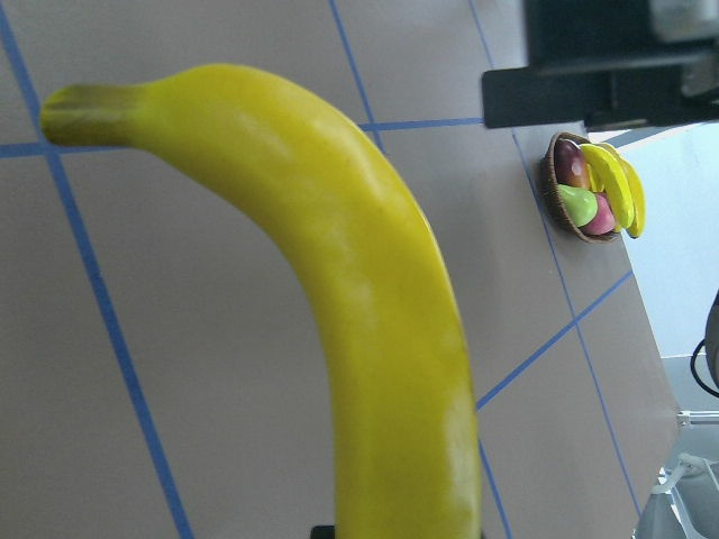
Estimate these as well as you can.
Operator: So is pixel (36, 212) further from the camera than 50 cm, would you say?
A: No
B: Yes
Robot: A
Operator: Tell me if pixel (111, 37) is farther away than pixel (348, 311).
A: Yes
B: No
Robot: A
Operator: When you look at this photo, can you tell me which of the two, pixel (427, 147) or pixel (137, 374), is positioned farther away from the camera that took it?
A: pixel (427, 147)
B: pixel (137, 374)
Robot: A
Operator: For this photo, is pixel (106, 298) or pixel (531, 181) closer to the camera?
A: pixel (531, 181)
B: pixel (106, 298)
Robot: B
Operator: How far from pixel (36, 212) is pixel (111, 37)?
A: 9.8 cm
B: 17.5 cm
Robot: B
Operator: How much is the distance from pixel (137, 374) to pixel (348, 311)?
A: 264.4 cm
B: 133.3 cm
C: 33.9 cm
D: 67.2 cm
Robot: C
